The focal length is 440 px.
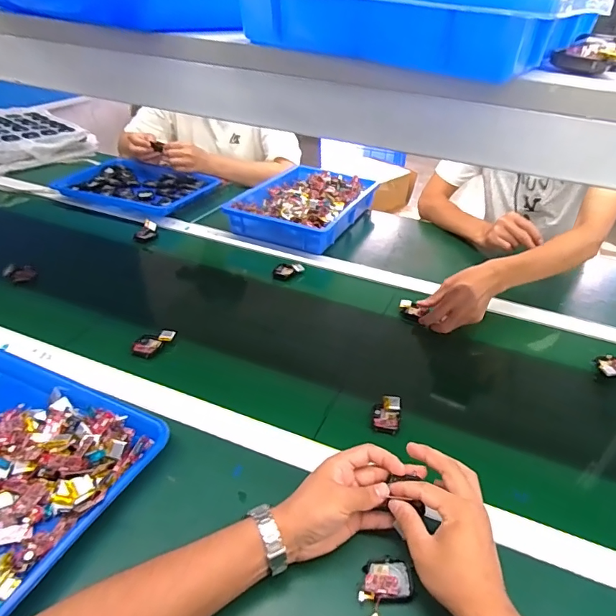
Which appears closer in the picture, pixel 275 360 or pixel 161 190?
pixel 161 190

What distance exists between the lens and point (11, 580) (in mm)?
414

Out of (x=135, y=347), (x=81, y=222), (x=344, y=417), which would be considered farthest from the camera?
(x=81, y=222)

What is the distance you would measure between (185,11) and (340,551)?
475mm

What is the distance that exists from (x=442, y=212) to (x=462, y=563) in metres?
0.792

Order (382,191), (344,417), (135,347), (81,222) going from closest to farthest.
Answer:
(344,417) < (135,347) < (81,222) < (382,191)

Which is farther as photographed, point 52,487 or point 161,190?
point 161,190

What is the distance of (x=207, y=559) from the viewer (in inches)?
14.71

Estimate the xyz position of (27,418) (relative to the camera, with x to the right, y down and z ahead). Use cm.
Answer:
(-32.4, 13.0, 54.2)

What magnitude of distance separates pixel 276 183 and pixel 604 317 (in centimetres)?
199.6

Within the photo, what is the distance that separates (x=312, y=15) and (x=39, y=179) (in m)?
1.228

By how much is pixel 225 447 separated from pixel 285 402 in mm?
278

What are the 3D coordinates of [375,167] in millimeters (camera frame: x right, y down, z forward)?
(403, -809, 2577)

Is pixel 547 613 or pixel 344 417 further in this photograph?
pixel 344 417

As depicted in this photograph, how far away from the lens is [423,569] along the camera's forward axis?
1.197 ft

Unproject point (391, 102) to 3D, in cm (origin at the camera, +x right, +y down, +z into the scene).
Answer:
(5.7, -13.6, 29.7)

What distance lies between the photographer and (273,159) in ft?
3.963

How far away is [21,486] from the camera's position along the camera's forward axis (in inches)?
18.53

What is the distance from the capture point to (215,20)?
32.9 cm

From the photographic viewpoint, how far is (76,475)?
0.475 meters

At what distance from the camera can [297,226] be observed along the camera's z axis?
2.928 ft

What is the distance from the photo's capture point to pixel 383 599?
1.287 ft

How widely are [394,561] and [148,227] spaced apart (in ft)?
2.556
